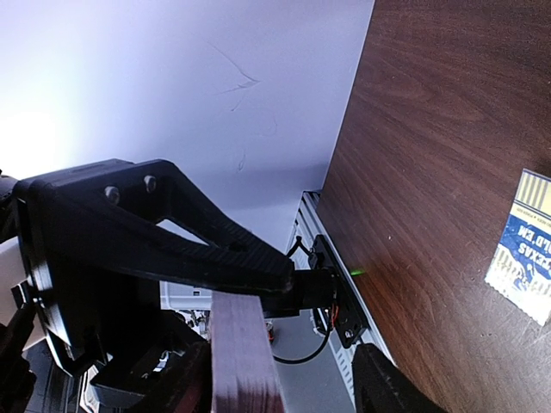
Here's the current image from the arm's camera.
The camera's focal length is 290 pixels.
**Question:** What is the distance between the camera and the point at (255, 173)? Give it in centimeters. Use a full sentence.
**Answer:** In this image, the depth of the point at (255, 173) is roughly 56.1 centimeters.

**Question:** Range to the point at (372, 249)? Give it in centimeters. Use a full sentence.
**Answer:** The point at (372, 249) has a depth from the camera of 36.9 centimeters.

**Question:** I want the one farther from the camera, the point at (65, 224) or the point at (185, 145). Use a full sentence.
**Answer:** Measured from the camera, the farther of the point at (65, 224) and the point at (185, 145) is the point at (185, 145).

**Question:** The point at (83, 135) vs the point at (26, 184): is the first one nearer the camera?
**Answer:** nope

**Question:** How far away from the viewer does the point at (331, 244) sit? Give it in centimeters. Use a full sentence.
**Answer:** Measured from the camera, the point at (331, 244) is 48.0 centimeters away.

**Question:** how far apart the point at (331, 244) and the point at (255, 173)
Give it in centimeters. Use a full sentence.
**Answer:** The actual distance between the point at (331, 244) and the point at (255, 173) is close to 20.2 centimeters.

